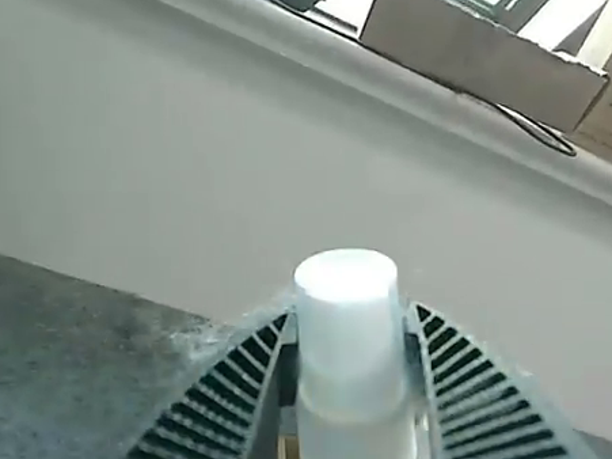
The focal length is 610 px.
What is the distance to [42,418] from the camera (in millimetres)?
392

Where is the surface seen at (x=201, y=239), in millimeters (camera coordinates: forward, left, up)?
(510, 86, -8)

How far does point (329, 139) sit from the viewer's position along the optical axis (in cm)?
49.0

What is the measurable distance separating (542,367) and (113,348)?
40.1 cm

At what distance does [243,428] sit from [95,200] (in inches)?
16.82

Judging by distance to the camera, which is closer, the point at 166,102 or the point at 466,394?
the point at 466,394

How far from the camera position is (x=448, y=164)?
1.665ft

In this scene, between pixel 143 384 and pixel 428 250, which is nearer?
pixel 143 384

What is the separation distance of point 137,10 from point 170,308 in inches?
9.43

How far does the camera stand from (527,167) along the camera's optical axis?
516mm

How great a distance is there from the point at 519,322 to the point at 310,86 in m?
0.30

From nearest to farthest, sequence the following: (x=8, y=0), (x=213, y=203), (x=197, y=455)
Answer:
(x=197, y=455)
(x=8, y=0)
(x=213, y=203)

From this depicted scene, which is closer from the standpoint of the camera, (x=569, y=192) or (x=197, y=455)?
(x=197, y=455)

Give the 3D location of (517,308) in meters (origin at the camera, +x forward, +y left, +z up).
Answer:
(0.567, -0.200, -0.075)

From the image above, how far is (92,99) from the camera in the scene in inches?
18.27

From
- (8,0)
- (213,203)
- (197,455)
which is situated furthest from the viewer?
(213,203)

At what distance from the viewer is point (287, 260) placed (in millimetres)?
524

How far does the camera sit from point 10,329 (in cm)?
45.8

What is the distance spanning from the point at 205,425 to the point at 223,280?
43.2cm

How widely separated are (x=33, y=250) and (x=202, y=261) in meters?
0.13

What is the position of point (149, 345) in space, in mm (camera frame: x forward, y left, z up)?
(507, 126, -94)

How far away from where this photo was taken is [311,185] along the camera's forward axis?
1.647 feet

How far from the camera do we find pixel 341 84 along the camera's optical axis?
18.71 inches
